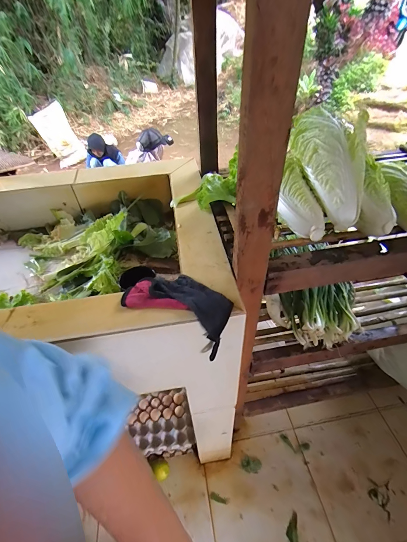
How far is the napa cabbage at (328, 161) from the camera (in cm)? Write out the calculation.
Opposite edges: (342, 124), (335, 230)
Physical span ≈ 21.3 cm
Apparent span = sqrt((342 - 335)^2 + (230 - 124)^2) = 106 px
Focal length ≈ 270 px
Depth = focal length * physical span / apparent span = 270 * 21.3 / 106 = 54.3 cm
